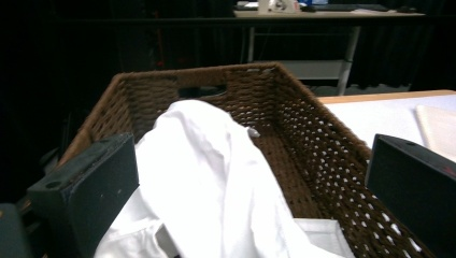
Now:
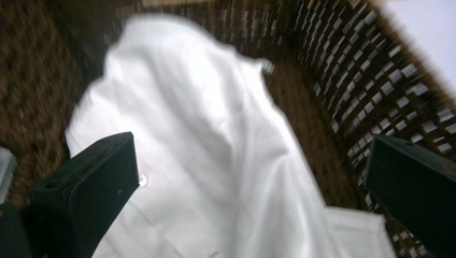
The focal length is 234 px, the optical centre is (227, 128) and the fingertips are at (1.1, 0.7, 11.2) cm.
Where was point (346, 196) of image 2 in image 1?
[316, 215]
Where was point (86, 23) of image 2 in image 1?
[146, 109]
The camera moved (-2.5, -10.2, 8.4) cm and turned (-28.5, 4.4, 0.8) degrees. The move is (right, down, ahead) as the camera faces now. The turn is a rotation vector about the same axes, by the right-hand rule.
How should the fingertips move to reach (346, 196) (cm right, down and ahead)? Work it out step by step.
In image 1: (316, 215)
Lens distortion: small
Without the rotation = (316, 215) rotated by (28.5, -4.4, -0.8) degrees = (292, 93)
Disparity in y = 93 - 196 = -103 px
Pixels from centre = 93 - 128 = -35 px
Depth = (focal length * move down - pixels from centre * move ahead) / disparity = (234 * (-10.2) - (-35) * 8.4) / (-103) = (-2386.8 - (-294)) / (-103) = -2092.8 / (-103) = 20.3 cm
Right of the camera = (x - centre x) * depth / focal length = (346 - 227) * 20.3 / 234 = 10.3 cm
Down from the camera = (y - centre y) * depth / focal length = (196 - 128) * 20.3 / 234 = 5.9 cm
Offset = (right, down, depth) - fingertips = (10.3, 5.9, 20.3) - (1.1, 0.7, 11.2) = (9.2, 5.2, 9.1) cm
If I closed now, would that point be between the fingertips? no
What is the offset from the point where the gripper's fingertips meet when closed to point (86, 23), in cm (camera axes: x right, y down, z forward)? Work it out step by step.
In image 1: (146, 109)
Lens distortion: small
Without the rotation = (146, 109) rotated by (28.5, -4.4, -0.8) degrees = (106, -26)
Disparity in y = -26 - 23 = -49 px
Pixels from centre = -26 - 128 = -154 px
Depth = (focal length * move down - pixels from centre * move ahead) / disparity = (234 * (-10.2) - (-154) * 8.4) / (-49) = (-2386.8 - (-1293.6)) / (-49) = -1093.2 / (-49) = 22.3 cm
Right of the camera ~ -13.5 cm
Down from the camera ~ -10.3 cm
Offset = (right, down, depth) - fingertips = (-13.5, -10.3, 22.3) - (1.1, 0.7, 11.2) = (-14.6, -11.0, 11.1) cm
If I closed now, would that point be between the fingertips? no
